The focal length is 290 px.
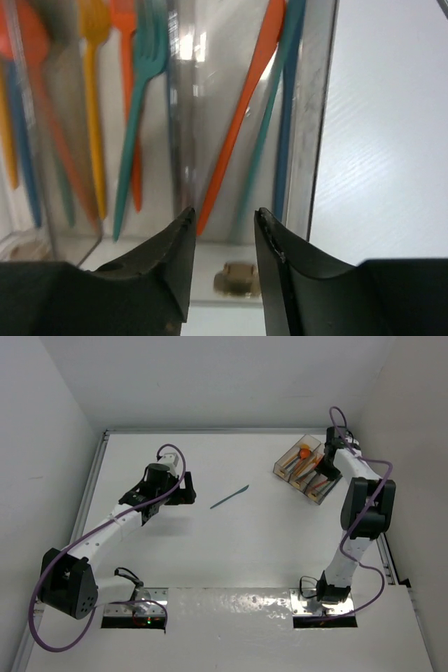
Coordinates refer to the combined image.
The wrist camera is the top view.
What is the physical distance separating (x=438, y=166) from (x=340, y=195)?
7.5cm

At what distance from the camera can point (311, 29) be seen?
0.187 meters

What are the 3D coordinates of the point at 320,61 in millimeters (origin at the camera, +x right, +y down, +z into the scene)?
(66, -73, 193)

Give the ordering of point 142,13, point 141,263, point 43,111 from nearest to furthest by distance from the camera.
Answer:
point 141,263 → point 142,13 → point 43,111

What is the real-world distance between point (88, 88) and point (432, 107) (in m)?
0.244

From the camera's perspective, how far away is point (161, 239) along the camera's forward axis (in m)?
0.098

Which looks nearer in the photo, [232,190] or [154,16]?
[154,16]

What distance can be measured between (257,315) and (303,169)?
143 mm

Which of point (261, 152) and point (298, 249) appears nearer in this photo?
point (298, 249)

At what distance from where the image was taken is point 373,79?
195 millimetres

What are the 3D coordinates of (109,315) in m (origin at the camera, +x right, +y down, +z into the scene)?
(-0.020, 0.025, 0.049)

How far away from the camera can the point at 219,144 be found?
0.212m

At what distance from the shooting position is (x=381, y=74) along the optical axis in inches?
7.63

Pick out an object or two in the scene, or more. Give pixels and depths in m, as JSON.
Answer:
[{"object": "orange knife", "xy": [242, 115], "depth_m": 0.203}, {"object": "containers", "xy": [317, 101], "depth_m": 0.200}]

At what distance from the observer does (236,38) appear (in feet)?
0.625

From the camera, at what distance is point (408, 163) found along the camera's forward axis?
0.692 ft

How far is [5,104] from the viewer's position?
0.668 feet

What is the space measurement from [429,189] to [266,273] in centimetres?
18.4
